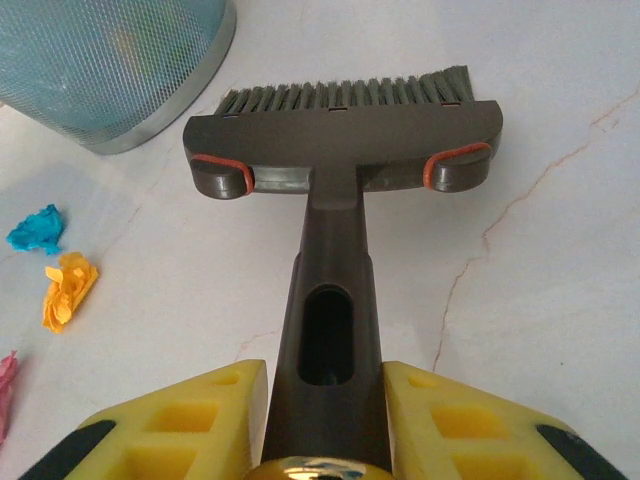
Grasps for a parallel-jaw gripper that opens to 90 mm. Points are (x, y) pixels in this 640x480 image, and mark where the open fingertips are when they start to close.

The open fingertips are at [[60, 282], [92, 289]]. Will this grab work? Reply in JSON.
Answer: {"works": true}

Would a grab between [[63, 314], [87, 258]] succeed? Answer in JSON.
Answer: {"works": false, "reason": "slips"}

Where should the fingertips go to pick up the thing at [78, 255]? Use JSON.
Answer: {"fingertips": [[38, 308], [112, 259]]}

